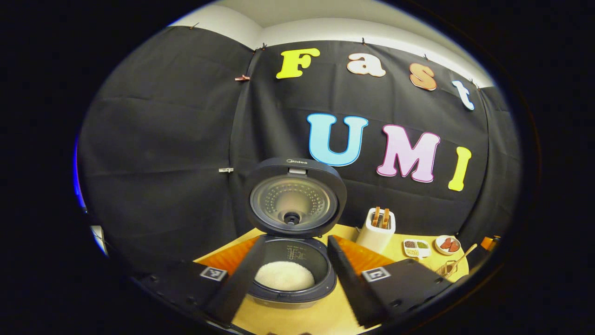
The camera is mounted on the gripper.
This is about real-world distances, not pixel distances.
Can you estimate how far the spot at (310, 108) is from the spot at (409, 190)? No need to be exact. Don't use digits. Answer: Twenty-nine inches
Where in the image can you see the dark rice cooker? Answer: (293, 279)
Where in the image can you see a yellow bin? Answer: Not visible
